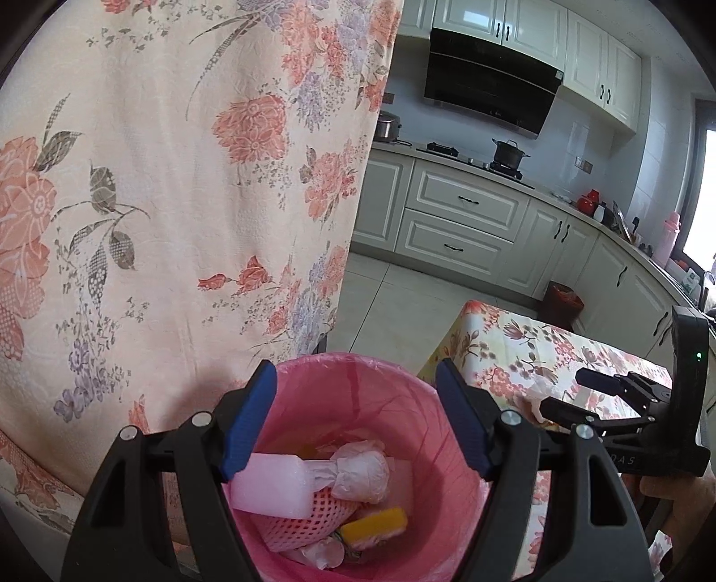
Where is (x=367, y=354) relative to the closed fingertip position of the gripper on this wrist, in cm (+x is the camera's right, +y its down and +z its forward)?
(4.8, 22.6, 106.6)

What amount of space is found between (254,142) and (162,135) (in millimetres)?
91

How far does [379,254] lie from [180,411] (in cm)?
172.1

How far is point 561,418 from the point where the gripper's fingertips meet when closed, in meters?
0.163

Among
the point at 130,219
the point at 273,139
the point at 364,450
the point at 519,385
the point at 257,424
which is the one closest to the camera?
the point at 257,424

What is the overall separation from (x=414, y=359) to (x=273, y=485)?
1083 mm

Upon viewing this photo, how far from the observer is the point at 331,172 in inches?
16.06

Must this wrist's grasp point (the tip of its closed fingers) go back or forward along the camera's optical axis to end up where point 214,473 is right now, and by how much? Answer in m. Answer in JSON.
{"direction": "back", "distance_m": 0.077}

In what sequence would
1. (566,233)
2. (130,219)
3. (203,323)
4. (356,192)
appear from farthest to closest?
(566,233)
(356,192)
(203,323)
(130,219)

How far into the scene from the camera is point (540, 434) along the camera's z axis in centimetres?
6.2

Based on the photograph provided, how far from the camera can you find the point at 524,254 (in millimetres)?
1524

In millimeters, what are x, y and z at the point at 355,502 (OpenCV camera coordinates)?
(-1, 238, 251)

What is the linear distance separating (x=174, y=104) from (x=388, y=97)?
7.008ft

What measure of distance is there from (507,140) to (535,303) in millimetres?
1222

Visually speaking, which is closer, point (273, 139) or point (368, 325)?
point (273, 139)

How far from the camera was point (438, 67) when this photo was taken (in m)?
1.319

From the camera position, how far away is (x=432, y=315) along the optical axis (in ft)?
4.897

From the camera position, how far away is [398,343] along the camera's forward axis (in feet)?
4.202

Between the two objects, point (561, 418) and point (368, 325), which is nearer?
point (561, 418)

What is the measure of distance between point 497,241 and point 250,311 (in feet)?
5.359

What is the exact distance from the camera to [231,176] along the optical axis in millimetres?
207

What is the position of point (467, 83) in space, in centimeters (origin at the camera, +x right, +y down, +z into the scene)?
(75.7, -143.6, 134.8)

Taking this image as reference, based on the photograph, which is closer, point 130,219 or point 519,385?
point 130,219

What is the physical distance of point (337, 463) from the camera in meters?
0.257

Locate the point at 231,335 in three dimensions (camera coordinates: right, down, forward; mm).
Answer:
(-142, 46, 290)

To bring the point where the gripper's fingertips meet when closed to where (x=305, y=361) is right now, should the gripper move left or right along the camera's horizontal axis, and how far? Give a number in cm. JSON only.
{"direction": "left", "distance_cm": 4.9}

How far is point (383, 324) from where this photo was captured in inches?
54.18
